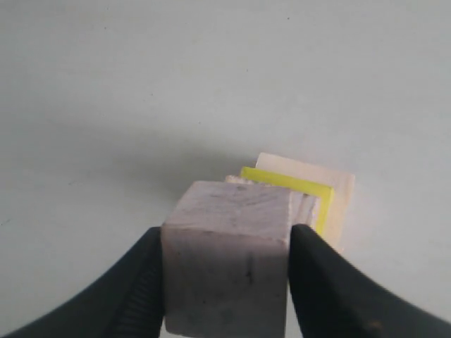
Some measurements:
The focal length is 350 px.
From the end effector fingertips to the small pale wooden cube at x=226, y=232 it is 0.025 m.
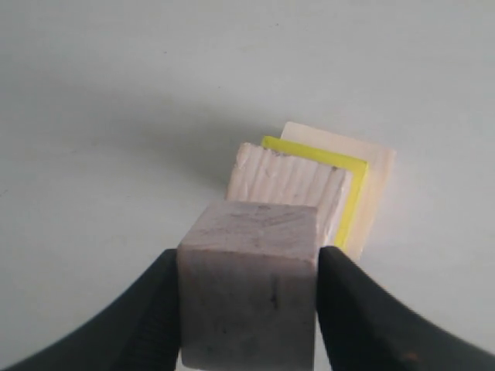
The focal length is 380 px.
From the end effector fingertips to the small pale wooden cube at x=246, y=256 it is 0.025 m.
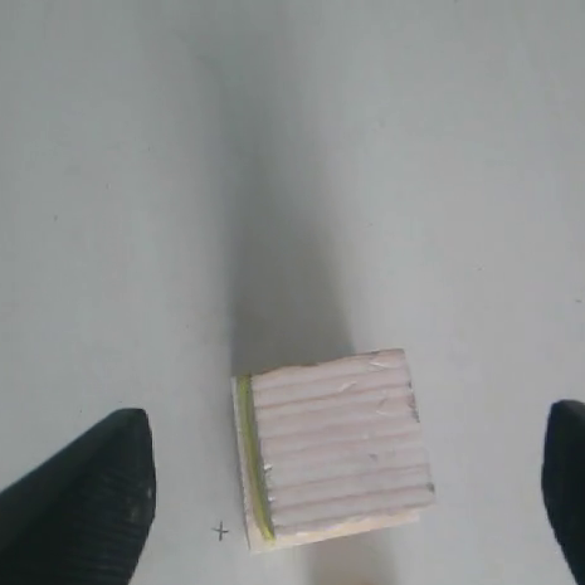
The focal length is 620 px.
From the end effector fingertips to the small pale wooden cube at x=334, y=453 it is 0.069 m.
